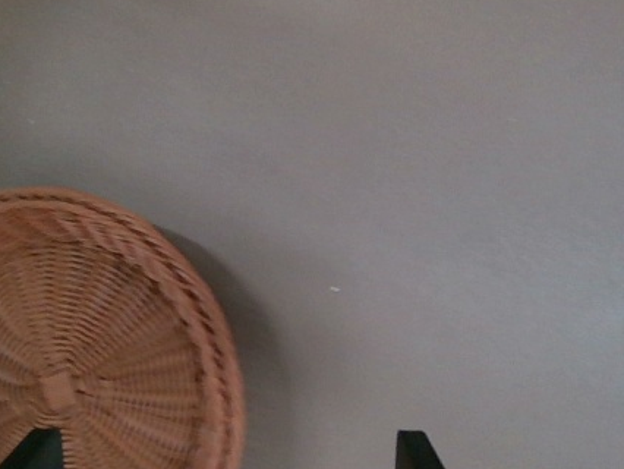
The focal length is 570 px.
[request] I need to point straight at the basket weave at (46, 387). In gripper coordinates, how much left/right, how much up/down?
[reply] left: 15.6 cm and down: 8.7 cm
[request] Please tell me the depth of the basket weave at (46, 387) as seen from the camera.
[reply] around 41.8 cm
